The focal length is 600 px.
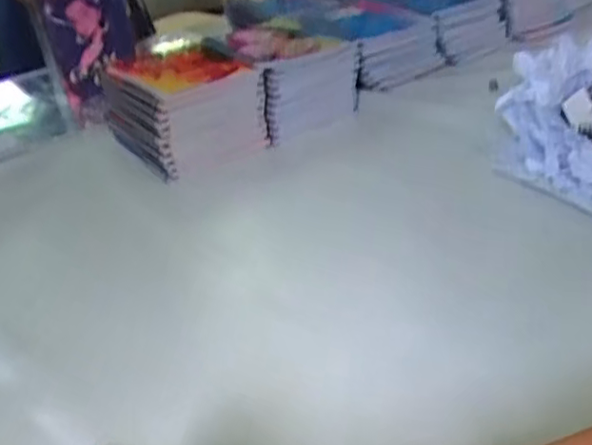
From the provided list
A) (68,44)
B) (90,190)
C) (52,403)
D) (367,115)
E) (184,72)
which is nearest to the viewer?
(52,403)

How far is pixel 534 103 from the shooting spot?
0.67 m

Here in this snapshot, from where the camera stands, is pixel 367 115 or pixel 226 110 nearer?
pixel 226 110

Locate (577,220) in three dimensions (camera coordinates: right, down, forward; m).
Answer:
(0.283, -0.002, 0.602)

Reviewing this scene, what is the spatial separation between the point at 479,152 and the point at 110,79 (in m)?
0.52

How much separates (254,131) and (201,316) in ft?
0.88

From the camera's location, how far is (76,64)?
3.512 ft

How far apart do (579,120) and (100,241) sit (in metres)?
0.58

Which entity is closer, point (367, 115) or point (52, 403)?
point (52, 403)

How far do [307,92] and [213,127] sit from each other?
157 millimetres

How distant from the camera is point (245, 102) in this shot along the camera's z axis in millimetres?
808

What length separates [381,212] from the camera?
0.70 metres

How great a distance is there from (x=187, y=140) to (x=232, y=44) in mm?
195

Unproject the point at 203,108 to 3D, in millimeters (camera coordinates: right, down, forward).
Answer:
(-120, -147, 771)

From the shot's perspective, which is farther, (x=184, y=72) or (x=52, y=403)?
(x=184, y=72)

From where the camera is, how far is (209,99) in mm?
773

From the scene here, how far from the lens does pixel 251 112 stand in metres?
0.83

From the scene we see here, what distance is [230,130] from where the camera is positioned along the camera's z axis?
0.81m

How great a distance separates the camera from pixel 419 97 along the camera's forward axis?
0.92m

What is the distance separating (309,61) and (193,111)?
0.612 feet

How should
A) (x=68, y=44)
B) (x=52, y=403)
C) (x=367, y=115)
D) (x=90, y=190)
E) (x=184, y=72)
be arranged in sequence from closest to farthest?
(x=52, y=403), (x=90, y=190), (x=184, y=72), (x=367, y=115), (x=68, y=44)

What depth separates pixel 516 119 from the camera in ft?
2.44

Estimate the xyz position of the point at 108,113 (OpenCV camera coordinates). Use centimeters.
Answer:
(-27.5, -16.0, 87.7)
